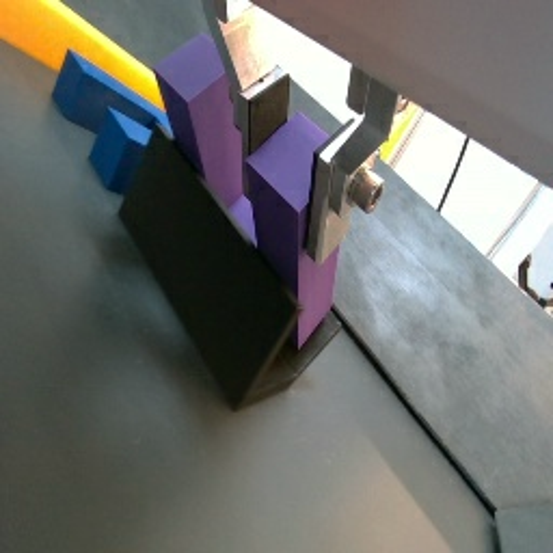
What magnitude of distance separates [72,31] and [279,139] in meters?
0.26

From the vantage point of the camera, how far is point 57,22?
281mm

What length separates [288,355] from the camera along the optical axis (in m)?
0.21

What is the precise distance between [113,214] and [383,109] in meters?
0.16

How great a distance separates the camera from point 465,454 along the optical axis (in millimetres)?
313

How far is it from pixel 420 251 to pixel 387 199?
0.231 feet

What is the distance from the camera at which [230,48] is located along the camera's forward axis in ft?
0.38

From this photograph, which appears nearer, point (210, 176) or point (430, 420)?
point (210, 176)

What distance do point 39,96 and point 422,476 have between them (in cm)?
35.1

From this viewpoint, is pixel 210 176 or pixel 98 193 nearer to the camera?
pixel 210 176

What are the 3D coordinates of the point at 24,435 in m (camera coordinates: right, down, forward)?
(-0.067, 0.032, 0.091)

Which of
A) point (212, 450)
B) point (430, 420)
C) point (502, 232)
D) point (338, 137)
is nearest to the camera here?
point (338, 137)

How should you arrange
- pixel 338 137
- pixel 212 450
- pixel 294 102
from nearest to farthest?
1. pixel 338 137
2. pixel 212 450
3. pixel 294 102

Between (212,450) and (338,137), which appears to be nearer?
(338,137)

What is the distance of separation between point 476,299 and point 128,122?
0.38 metres

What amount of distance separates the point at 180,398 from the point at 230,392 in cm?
2.7

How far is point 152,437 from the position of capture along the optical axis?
0.386 ft

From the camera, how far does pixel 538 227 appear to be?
1044mm

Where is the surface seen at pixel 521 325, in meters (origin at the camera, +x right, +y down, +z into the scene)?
(0.282, 0.039, 0.375)

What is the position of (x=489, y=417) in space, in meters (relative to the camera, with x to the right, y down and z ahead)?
(0.215, 0.103, 0.329)

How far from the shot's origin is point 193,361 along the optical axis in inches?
6.31

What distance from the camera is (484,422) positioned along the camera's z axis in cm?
32.7

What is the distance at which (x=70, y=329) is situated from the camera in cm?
12.4
